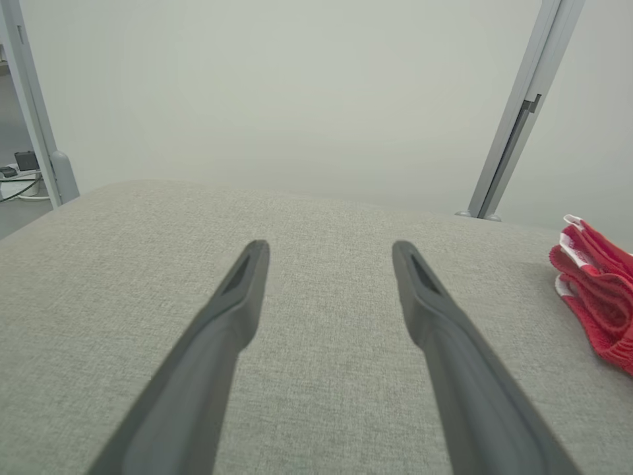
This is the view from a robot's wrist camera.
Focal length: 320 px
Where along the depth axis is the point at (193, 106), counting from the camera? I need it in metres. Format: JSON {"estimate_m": 0.690}
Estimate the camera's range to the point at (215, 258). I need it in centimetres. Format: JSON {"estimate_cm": 29.6}
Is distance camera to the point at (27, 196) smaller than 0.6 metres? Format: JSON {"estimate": false}
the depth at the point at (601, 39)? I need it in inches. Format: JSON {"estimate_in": 19.8}
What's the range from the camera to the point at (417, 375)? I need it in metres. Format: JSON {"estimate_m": 0.205}
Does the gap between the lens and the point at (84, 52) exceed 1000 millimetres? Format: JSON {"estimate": false}
